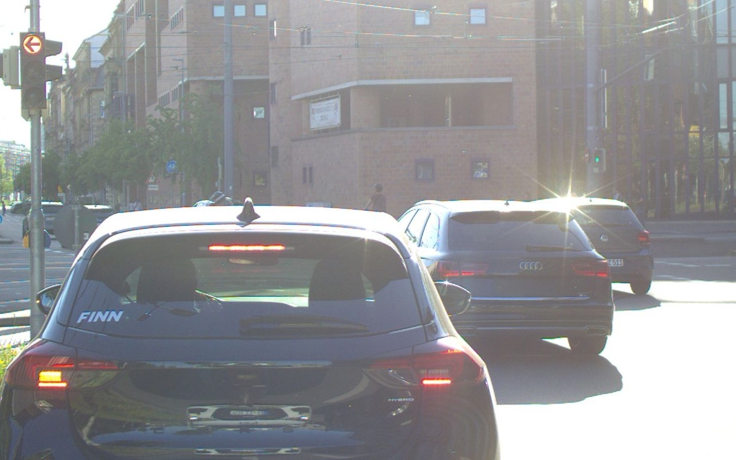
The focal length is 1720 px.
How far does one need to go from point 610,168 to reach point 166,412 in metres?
62.2

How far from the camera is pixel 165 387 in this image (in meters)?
5.38

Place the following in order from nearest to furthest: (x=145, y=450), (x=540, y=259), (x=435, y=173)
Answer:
(x=145, y=450)
(x=540, y=259)
(x=435, y=173)

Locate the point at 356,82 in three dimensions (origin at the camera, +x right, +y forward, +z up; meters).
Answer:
(-0.50, 77.48, 6.58)

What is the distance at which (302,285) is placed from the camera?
5.67 meters

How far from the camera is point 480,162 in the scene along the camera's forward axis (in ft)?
245

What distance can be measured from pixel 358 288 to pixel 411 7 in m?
69.8

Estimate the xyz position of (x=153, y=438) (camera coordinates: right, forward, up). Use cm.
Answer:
(-66, 529, -64)

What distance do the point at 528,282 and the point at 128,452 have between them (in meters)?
9.44

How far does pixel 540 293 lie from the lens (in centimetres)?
1464

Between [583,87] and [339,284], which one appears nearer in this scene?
[339,284]

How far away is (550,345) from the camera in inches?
581

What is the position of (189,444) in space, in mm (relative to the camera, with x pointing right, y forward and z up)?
(-558, 5383, -666)

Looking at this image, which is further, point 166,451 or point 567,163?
point 567,163

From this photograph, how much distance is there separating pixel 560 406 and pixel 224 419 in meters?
7.30

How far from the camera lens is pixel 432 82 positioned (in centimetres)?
7636

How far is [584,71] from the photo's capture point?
74.4 meters

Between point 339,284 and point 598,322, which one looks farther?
point 598,322

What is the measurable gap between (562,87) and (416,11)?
7110 millimetres

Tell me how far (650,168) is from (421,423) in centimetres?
6900

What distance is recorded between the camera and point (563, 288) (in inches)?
577

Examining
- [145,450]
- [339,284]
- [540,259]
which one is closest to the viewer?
[145,450]

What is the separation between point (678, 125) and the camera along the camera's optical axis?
79.0 meters
